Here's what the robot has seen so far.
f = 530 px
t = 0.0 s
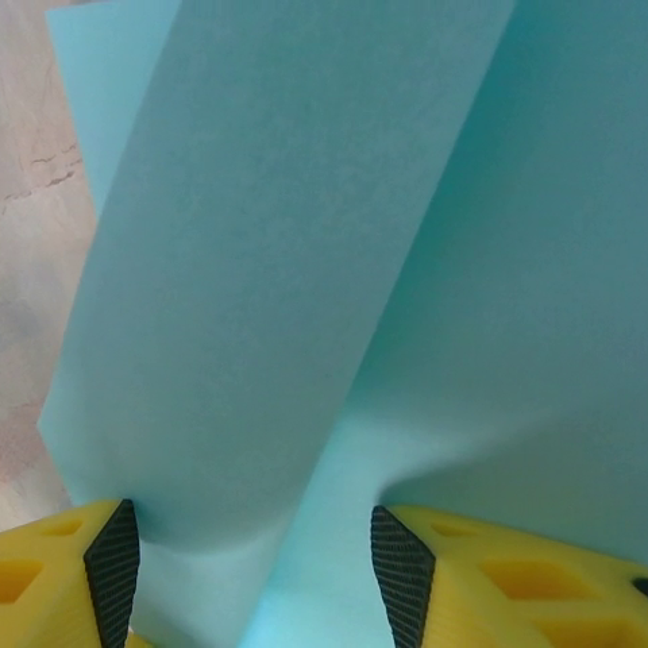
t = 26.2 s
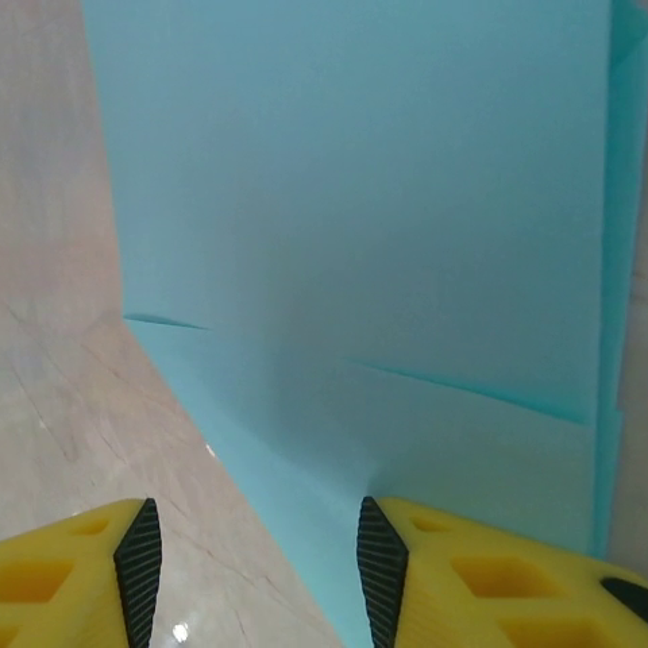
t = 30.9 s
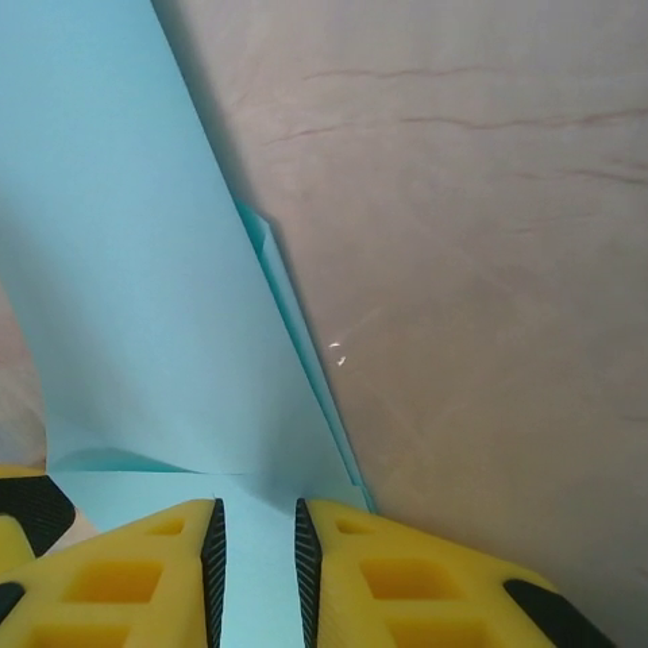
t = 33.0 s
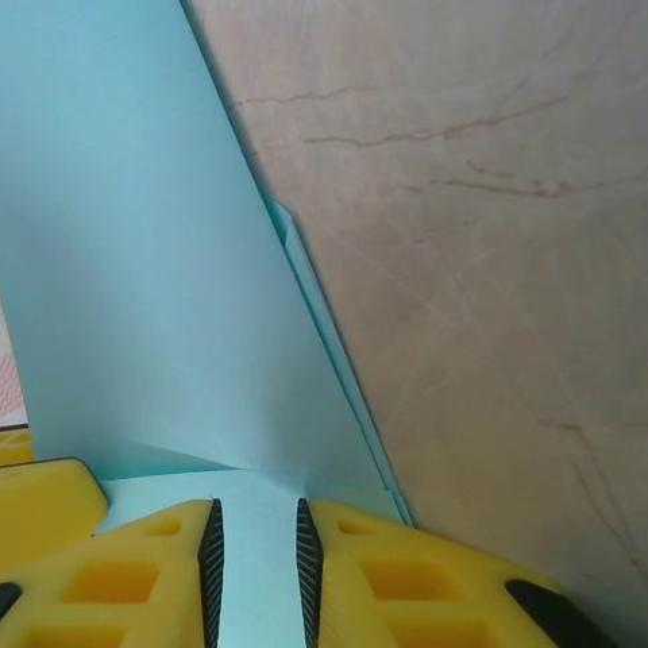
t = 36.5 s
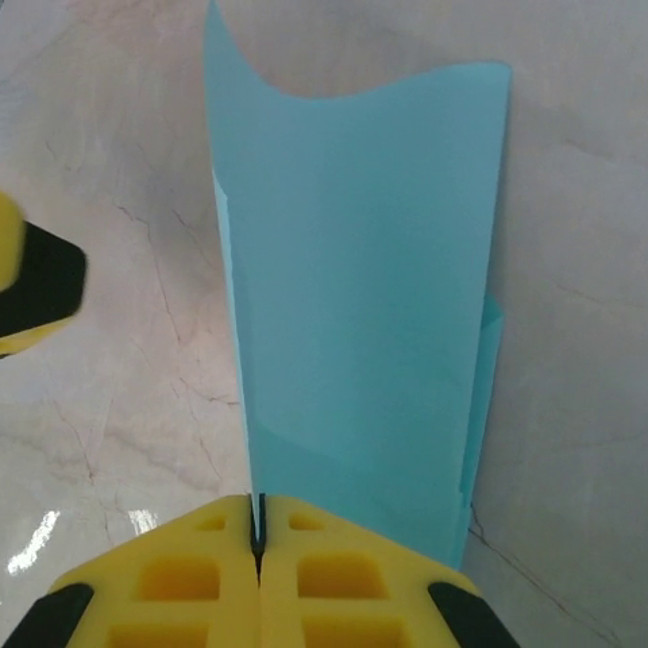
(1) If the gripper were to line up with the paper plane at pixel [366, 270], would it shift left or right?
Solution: Right.
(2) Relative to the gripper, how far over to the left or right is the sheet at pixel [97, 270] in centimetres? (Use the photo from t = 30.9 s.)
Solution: Close to 3.4 centimetres to the left.
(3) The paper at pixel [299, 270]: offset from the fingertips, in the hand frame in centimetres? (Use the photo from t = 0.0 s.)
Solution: 0.5 centimetres to the right, 4.9 centimetres up and 0.4 centimetres back.
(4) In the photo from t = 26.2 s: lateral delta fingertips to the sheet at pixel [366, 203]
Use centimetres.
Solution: Should be 1.6 centimetres to the right.
